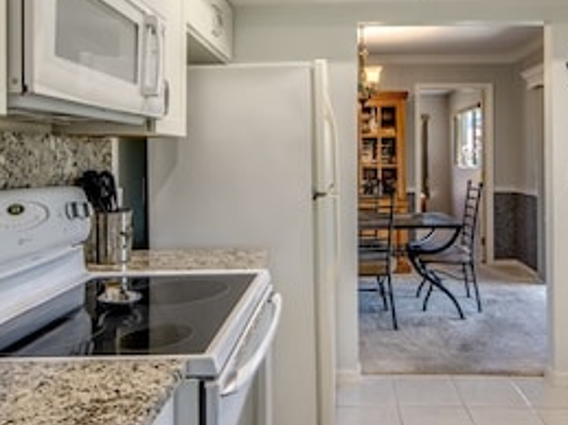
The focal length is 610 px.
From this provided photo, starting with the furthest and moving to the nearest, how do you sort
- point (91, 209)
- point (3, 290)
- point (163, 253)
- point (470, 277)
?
point (470, 277) → point (163, 253) → point (91, 209) → point (3, 290)

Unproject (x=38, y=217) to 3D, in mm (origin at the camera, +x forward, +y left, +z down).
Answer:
(1635, 622, 4)

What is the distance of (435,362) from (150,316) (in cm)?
248

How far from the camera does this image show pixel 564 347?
317cm

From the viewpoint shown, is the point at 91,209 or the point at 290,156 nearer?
the point at 91,209

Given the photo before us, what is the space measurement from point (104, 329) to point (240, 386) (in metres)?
0.34

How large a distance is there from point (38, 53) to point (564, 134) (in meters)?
2.75

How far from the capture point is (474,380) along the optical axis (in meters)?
3.30

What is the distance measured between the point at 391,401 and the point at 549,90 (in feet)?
5.85

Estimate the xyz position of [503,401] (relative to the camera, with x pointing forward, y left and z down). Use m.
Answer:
(3.01, -1.08, 0.90)

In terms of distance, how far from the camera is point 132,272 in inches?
79.1

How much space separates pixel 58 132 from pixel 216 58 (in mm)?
1097

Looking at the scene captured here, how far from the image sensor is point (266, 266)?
2315mm

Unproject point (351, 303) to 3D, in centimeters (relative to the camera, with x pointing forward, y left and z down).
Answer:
(328, -37, 46)

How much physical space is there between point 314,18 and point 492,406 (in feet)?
6.96

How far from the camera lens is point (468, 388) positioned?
10.5ft

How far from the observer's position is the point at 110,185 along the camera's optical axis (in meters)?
2.13

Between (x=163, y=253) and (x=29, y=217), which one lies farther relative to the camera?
(x=163, y=253)

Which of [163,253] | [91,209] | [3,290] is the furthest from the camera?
[163,253]

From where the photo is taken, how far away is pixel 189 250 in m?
2.40

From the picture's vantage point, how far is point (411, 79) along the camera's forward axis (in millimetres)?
6296

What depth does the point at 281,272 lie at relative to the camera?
8.00ft

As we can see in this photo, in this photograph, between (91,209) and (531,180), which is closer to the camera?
(91,209)
